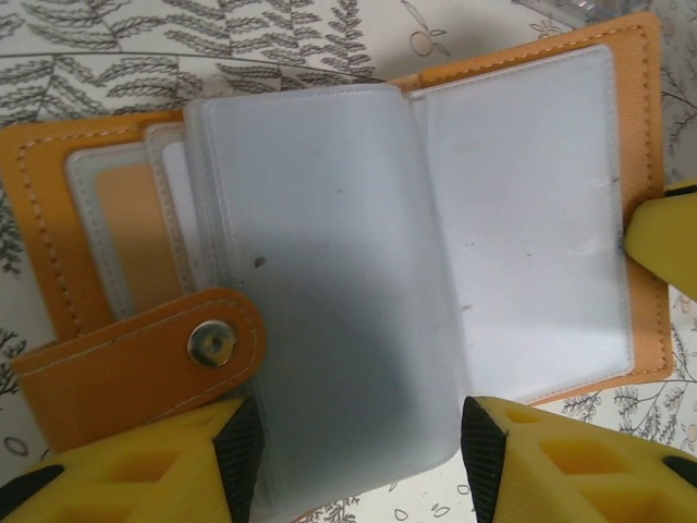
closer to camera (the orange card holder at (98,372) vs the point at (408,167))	the orange card holder at (98,372)
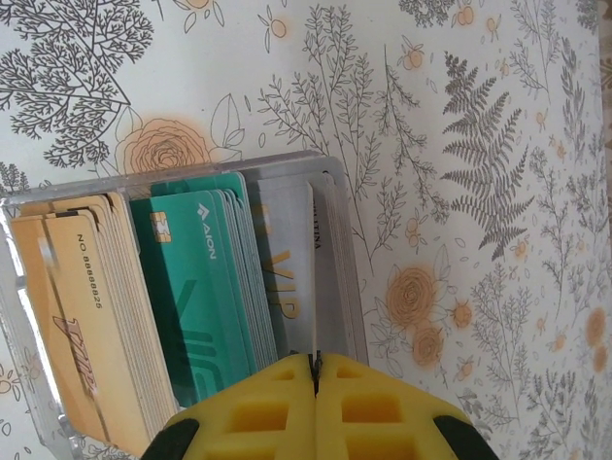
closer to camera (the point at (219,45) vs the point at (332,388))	the point at (332,388)
